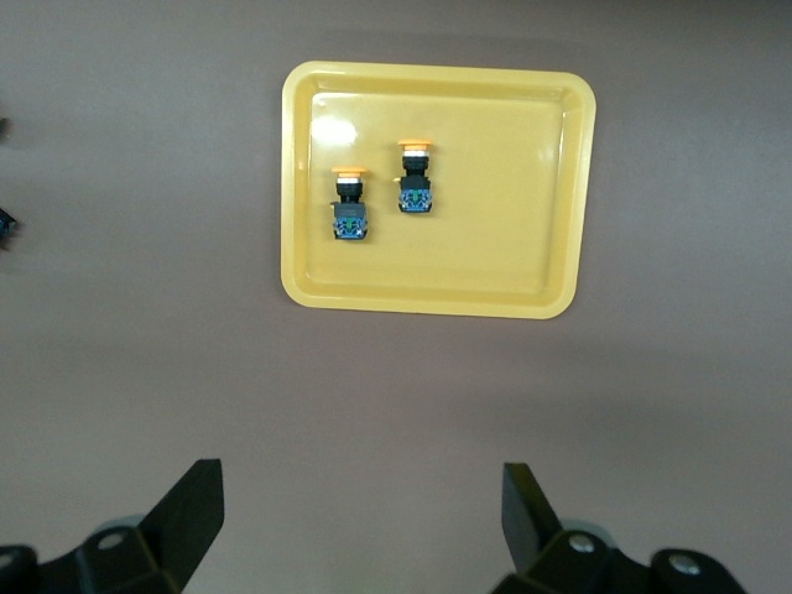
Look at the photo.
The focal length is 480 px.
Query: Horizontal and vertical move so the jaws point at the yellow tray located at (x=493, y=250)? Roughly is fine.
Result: 12 cm to the right and 7 cm up.
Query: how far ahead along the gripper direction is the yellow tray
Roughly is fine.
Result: Estimated 41 cm.
